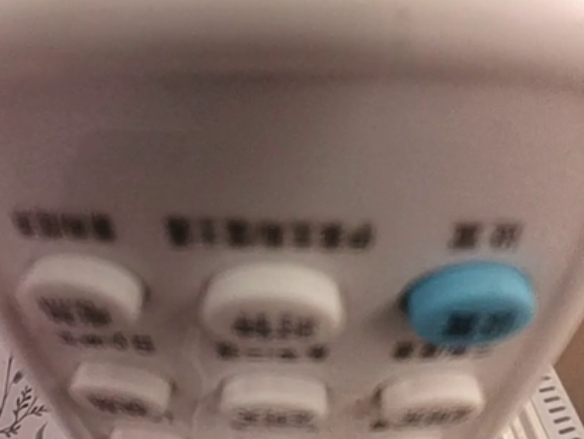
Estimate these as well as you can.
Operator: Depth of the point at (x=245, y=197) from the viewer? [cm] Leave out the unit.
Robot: 3.1
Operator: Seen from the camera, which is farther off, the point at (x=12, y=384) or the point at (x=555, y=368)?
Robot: point at (x=555, y=368)
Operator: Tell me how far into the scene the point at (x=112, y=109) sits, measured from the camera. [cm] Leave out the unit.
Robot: 2.8
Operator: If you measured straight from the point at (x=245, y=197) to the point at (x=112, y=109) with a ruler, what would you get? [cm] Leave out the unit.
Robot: 1.0
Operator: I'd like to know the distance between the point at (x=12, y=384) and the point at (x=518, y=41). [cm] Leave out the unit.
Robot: 41.3
